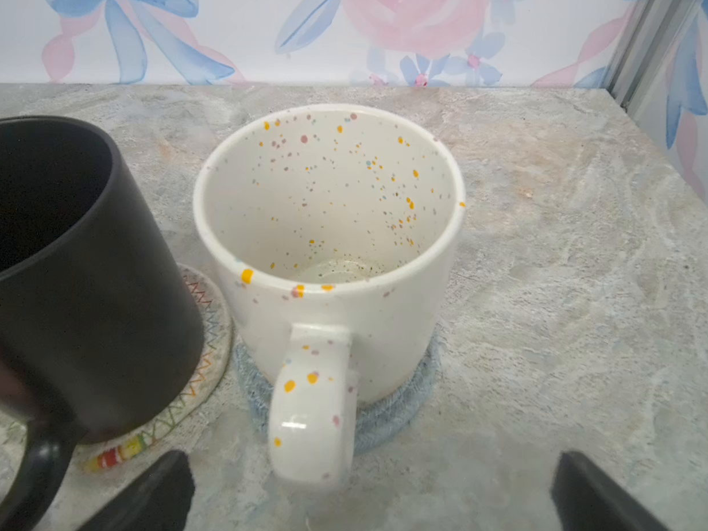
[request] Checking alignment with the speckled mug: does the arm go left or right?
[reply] Left.
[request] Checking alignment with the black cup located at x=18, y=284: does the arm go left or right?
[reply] Left.
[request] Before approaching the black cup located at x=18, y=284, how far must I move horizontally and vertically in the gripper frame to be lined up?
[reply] 9.8 cm to the left, 3.4 cm up.
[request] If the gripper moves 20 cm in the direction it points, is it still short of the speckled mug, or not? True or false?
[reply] False.
